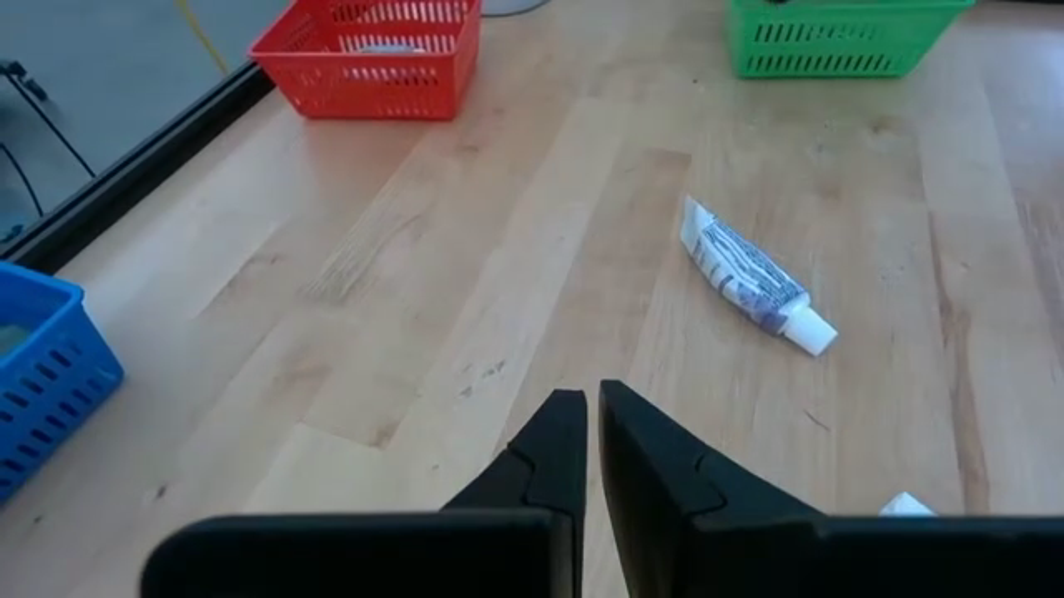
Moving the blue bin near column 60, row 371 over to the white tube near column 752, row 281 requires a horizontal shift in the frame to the right.
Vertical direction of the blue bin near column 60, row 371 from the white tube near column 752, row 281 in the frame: down
